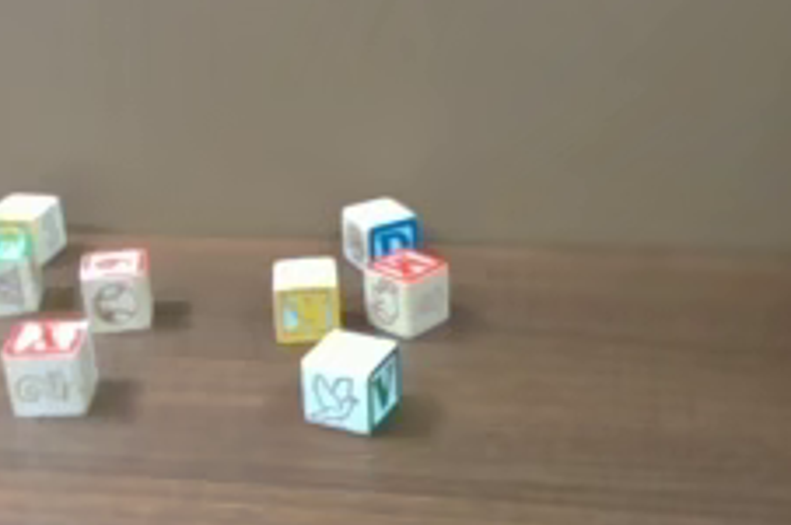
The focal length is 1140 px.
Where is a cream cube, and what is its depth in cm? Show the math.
Position in the image: (47, 344)
Edges: (50, 320), (50, 414)
Apparent size = 414 - 320 = 94 px
Physical size ~ 4.0 cm
Distance = focal length * physical size / apparent size = 1140 * 4.0 / 94 = 48.5 cm
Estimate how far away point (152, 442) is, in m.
0.457
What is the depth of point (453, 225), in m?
0.639
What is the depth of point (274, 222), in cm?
64.7
